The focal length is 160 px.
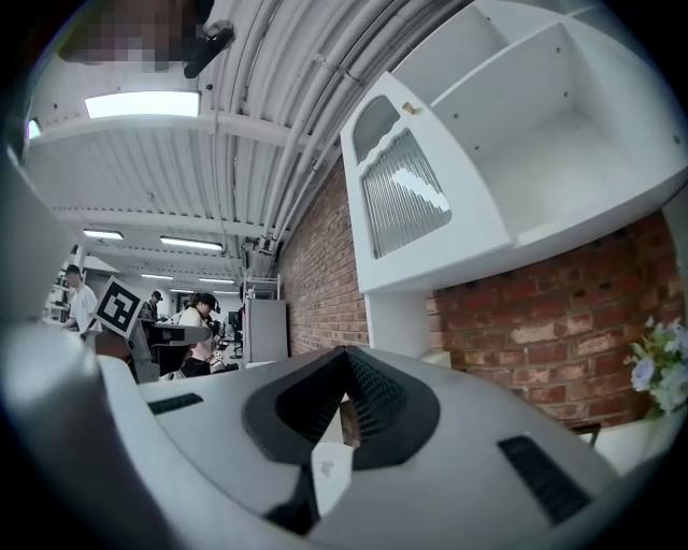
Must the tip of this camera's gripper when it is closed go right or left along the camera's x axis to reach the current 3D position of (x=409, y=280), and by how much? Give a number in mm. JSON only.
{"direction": "right", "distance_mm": 125}

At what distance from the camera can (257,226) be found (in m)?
3.030

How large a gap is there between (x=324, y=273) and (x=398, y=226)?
44.46 inches

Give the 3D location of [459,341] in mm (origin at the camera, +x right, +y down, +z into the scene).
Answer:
(380, 243, 438)

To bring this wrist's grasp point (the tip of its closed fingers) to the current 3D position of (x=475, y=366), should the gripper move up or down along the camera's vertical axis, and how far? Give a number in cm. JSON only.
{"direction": "down", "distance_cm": 25.9}

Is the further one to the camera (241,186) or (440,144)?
(241,186)

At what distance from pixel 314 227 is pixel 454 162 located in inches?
64.63

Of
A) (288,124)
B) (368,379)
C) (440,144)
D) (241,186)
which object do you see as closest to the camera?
(368,379)

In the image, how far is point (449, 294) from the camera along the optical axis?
48.8 cm

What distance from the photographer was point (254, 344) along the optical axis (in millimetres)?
1978

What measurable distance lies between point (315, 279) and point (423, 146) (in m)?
1.426

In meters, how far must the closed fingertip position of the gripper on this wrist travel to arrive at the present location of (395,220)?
0.272

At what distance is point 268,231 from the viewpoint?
250.2cm

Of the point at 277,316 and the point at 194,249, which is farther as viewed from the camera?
the point at 194,249

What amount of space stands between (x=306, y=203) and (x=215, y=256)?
9.562ft

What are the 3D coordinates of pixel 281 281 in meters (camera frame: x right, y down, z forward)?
(-1.299, 0.313, 3.241)

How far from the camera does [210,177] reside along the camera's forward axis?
66.59 inches

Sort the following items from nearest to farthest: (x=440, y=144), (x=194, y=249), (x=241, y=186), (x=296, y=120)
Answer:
(x=440, y=144)
(x=296, y=120)
(x=241, y=186)
(x=194, y=249)

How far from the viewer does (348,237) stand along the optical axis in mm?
1088

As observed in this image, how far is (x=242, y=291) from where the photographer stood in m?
2.755

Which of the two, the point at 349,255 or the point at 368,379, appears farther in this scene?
the point at 349,255

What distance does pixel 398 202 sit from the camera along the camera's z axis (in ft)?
0.999

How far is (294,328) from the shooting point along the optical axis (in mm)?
2151

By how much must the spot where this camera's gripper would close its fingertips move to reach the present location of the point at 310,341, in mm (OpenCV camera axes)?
(-339, 715, 1467)

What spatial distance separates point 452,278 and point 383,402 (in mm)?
324

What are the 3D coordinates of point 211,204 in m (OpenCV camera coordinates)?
(-2.216, -1.045, 2.175)

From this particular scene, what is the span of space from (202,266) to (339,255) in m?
4.529
